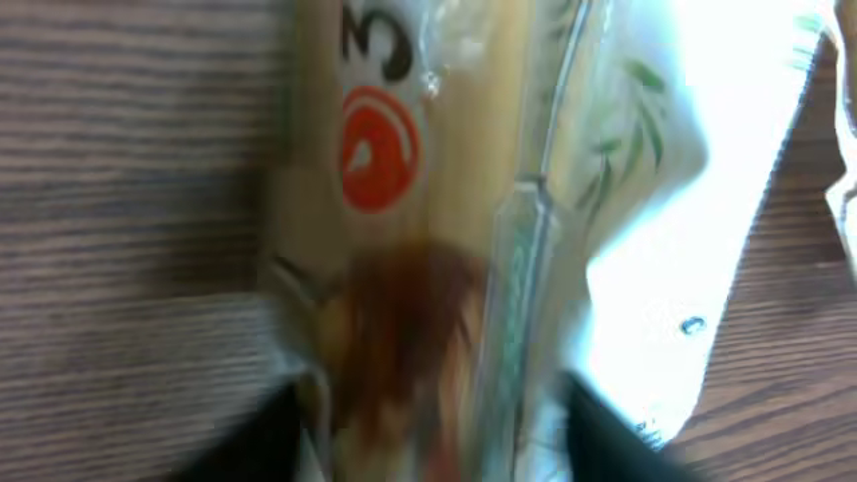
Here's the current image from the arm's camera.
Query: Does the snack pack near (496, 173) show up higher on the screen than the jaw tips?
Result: Yes.
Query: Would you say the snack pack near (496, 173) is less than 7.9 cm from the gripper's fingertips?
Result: Yes.
